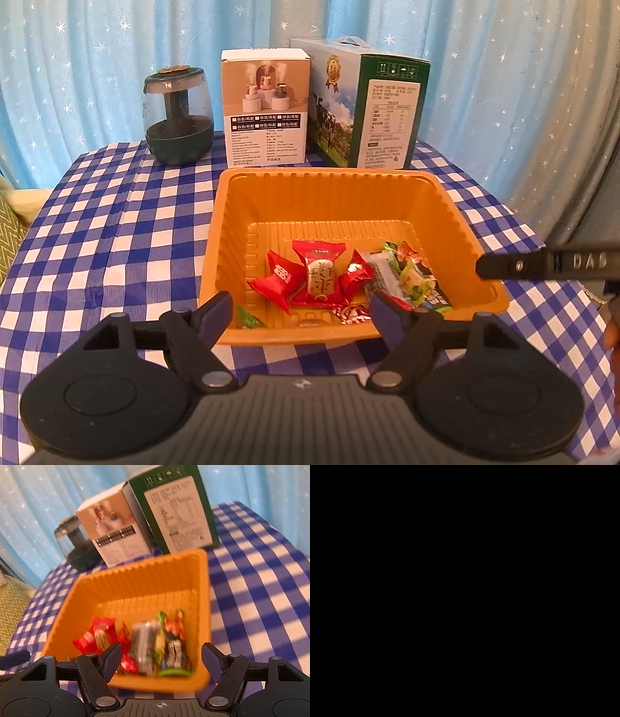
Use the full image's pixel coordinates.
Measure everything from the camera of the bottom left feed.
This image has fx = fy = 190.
Depth check: which is nearer the camera, the snacks near [136, 643] or point [241, 510]?
=> snacks near [136, 643]
Check whether the distance from the camera to point [243, 565] is below 200 mm. Write 1 for yes and 0 for no.
=> 0
What's the depth to point [132, 683] (millimetres)?
=> 187
